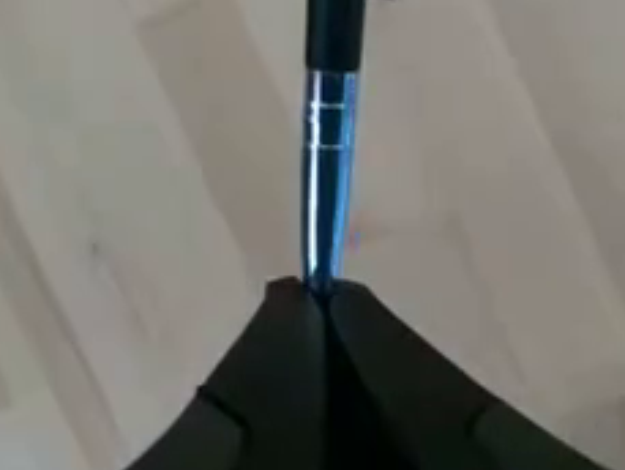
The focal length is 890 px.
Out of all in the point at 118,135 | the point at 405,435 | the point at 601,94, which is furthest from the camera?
the point at 118,135

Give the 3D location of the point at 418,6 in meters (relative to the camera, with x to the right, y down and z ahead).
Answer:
(0.043, -0.094, 0.364)

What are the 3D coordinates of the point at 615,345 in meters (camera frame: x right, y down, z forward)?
(0.124, 0.045, 0.379)

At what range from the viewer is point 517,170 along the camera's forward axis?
37.1 cm

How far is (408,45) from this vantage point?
0.368 meters

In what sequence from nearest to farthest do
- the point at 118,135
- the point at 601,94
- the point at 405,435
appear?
the point at 405,435, the point at 601,94, the point at 118,135

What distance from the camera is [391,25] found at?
0.367 meters

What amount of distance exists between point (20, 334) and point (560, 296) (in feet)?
0.828

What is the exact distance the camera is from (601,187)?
36.7 centimetres

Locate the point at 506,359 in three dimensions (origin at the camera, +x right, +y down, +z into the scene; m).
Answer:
(0.081, 0.052, 0.389)

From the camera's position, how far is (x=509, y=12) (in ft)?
1.177

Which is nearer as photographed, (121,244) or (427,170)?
(427,170)

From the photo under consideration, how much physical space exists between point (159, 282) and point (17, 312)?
7.7 cm

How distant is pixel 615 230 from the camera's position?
37.0cm

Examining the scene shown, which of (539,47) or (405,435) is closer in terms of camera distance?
(405,435)

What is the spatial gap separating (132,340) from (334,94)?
33.4 cm

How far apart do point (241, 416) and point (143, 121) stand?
1.109ft

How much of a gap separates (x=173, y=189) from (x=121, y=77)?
0.056 meters

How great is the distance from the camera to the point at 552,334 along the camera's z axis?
1.258 feet

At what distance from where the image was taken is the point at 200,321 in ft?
1.346

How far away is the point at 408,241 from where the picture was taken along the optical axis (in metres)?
0.386

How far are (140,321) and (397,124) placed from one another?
0.151 metres
